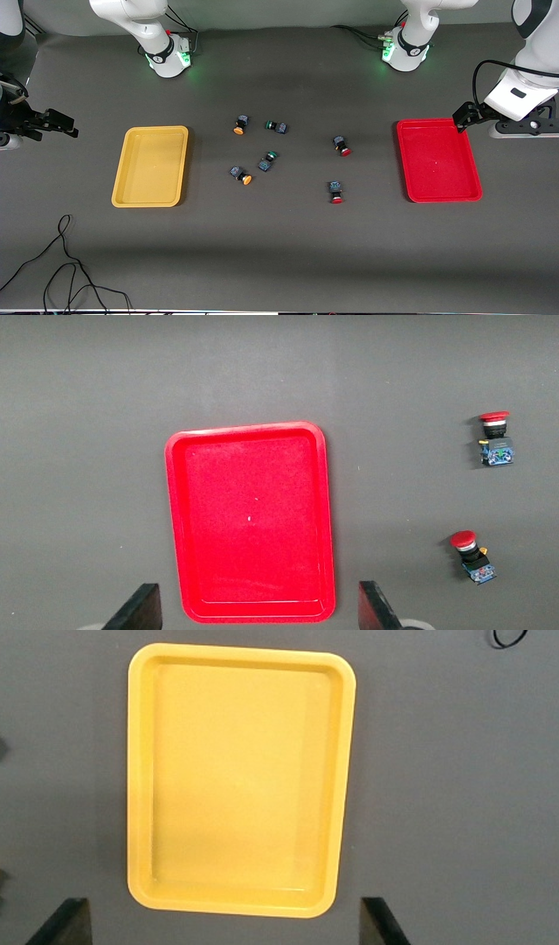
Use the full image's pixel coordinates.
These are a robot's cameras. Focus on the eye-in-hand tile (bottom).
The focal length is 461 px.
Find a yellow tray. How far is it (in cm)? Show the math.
Pixel: (240, 782)
Edges: (227, 913), (244, 648)
Span in the image = √((244 - 227)² + (913 - 648)²) = 266 px
Actual span ≈ 33.2 cm
Distance from the camera = focal length × actual span / span in the image = 461 × 33.2 / 266 = 57.5 cm
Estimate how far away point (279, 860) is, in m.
0.60
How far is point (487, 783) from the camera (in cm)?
57.7
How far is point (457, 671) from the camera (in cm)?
55.4
